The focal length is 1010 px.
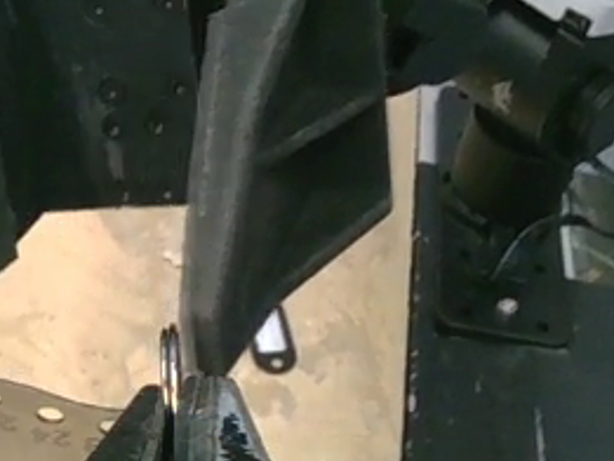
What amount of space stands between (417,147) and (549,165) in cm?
12.6

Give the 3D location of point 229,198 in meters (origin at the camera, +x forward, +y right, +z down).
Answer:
(0.148, -0.012, -0.005)

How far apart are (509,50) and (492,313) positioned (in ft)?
0.45

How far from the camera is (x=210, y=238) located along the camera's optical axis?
0.15 meters

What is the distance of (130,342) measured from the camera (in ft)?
1.59

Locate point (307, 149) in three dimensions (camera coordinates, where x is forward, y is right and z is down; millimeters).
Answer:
(180, 0, -14)

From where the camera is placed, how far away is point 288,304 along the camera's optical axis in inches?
20.40

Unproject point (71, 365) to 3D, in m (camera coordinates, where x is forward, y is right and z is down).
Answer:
(0.468, -0.111, 0.063)

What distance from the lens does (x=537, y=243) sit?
21.88 inches

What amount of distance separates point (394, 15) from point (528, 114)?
0.645ft

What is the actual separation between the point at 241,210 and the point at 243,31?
3.0 cm

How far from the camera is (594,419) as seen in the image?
0.49 m

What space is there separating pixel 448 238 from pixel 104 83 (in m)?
0.37

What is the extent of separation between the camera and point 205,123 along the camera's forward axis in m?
0.15

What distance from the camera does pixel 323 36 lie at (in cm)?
18.0

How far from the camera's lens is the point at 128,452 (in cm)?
11.1

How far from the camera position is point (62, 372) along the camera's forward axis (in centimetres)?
46.4

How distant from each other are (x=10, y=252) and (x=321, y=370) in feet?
1.03
